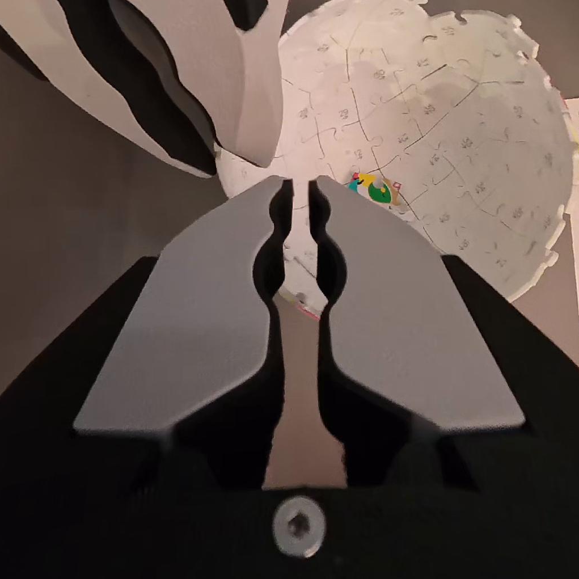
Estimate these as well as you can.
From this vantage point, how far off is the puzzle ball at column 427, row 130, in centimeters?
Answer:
about 20.3 centimeters
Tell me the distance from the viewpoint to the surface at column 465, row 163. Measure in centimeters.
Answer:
about 19.0 centimeters
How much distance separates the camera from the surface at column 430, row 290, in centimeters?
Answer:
about 8.8 centimeters
